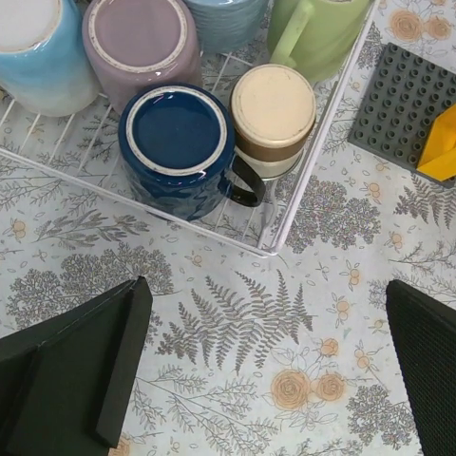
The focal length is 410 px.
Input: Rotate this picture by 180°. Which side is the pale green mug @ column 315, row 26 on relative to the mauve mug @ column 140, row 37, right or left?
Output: left
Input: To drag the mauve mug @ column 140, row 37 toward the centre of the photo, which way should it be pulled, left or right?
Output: right
